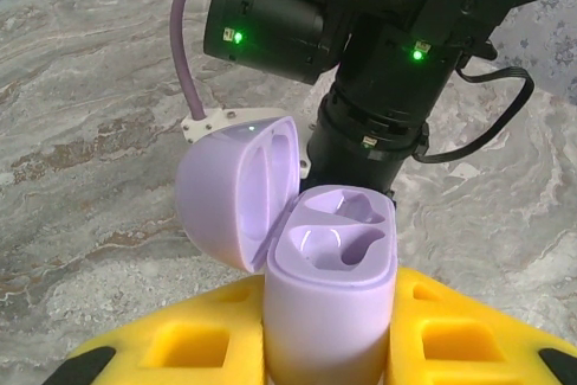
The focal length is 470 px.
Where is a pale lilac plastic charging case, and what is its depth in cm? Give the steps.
Position in the image: (324, 243)
Edges: (235, 125), (380, 373)
Apparent span = sqrt((380 - 235)^2 + (373 - 125)^2) = 287 px
True span ≈ 4.7 cm
Distance = focal length * true span / apparent span = 470 * 4.7 / 287 = 7.7 cm
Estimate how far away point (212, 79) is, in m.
0.479
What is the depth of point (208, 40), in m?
0.210
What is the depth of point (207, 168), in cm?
7.7
